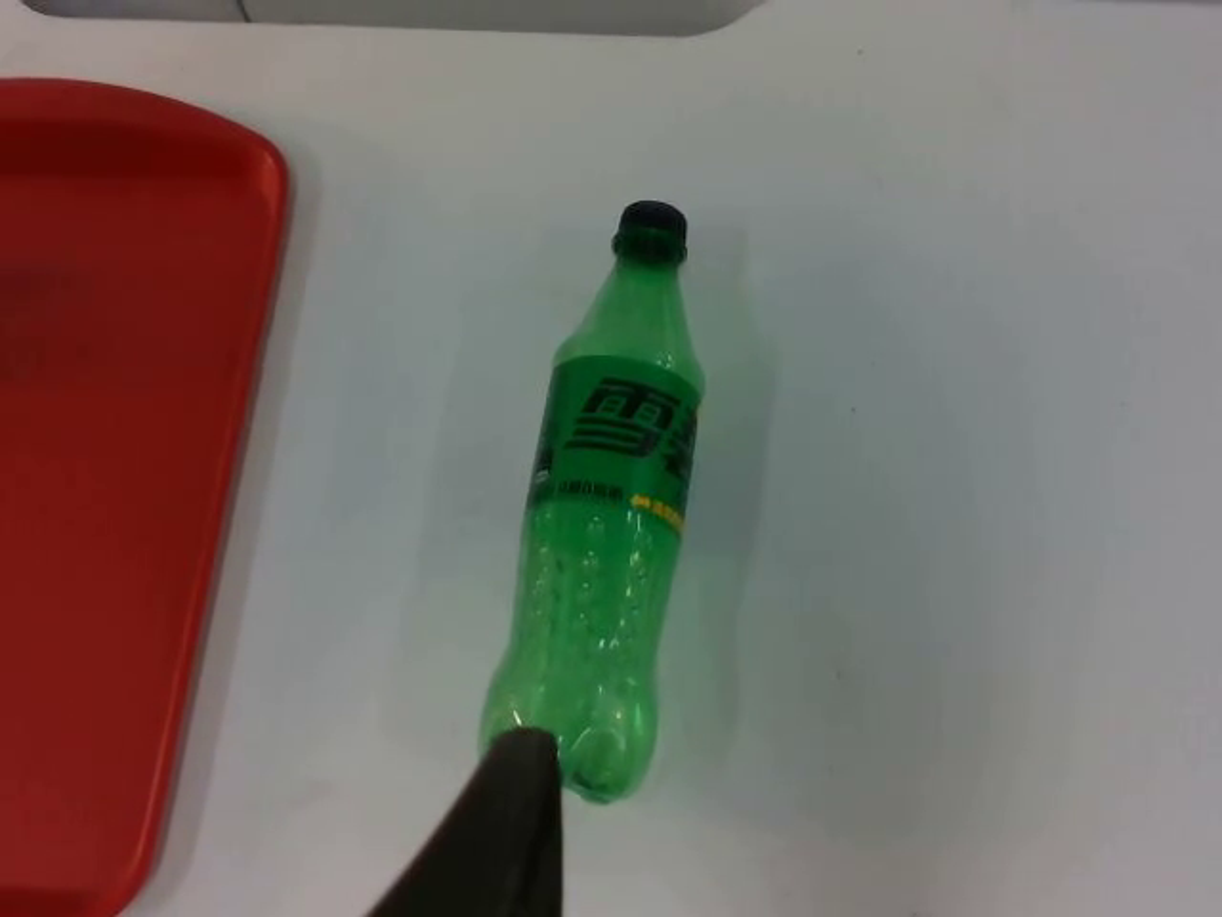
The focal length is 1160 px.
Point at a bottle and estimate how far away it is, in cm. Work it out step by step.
Pixel: (617, 440)
Opposite edges: (531, 482), (683, 513)
Apparent span = √((683 − 531)² + (513 − 482)²) = 155 px
Actual span ≈ 5.7 cm
Distance from the camera = focal length × actual span ÷ apparent span = 1160 × 5.7 ÷ 155 = 42.7 cm
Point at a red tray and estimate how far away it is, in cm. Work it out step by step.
Pixel: (142, 228)
Opposite edges: (144, 94), (144, 877)
Apparent span = 877 − 94 = 783 px
Actual span ≈ 34.8 cm
Distance from the camera = focal length × actual span ÷ apparent span = 1160 × 34.8 ÷ 783 = 51.6 cm
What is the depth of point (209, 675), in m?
0.465
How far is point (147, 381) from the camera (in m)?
0.515
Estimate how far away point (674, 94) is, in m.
0.559
